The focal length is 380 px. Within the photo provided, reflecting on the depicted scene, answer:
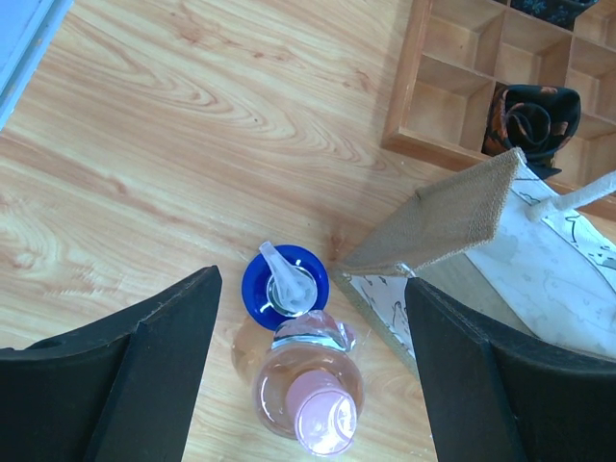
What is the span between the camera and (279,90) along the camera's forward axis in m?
0.386

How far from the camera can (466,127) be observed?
1.337 feet

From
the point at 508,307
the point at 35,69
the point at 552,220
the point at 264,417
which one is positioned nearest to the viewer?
the point at 264,417

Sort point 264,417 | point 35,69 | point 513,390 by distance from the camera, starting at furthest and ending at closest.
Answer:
point 35,69
point 264,417
point 513,390

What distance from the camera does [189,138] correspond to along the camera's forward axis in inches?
14.33

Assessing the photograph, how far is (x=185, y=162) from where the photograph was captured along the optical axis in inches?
14.22

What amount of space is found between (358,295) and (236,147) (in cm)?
18.8

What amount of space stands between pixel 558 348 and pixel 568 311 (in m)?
0.312

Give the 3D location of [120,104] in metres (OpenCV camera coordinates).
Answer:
(-0.184, -0.124, 0.355)

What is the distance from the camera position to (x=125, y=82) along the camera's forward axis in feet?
1.174

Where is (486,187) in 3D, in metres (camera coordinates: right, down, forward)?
(0.126, -0.034, 0.273)

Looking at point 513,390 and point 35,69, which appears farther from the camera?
point 35,69

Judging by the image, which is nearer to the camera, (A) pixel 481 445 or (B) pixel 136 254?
(A) pixel 481 445

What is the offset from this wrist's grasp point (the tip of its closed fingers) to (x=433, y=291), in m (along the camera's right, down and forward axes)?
(0.040, 0.000, -0.028)

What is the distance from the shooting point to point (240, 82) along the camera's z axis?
0.379 meters

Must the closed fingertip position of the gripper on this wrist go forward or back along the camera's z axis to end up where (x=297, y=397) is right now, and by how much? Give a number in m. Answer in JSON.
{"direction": "forward", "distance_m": 0.023}

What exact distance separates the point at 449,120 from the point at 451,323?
1.213 ft

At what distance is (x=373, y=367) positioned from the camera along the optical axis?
377mm

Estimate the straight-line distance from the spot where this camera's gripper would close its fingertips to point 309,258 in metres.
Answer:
0.091

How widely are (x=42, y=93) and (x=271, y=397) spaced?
1.137 ft

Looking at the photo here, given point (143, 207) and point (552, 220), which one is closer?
point (552, 220)

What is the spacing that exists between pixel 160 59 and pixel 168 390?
1.178 feet

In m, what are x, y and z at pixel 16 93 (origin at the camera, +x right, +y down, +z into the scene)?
(-0.280, -0.132, 0.350)

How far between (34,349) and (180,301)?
4.2cm

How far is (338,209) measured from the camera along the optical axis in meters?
0.386

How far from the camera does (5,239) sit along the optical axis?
1.066ft

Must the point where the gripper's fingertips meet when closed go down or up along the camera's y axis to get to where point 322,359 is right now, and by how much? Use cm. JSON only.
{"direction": "down", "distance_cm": 4.8}
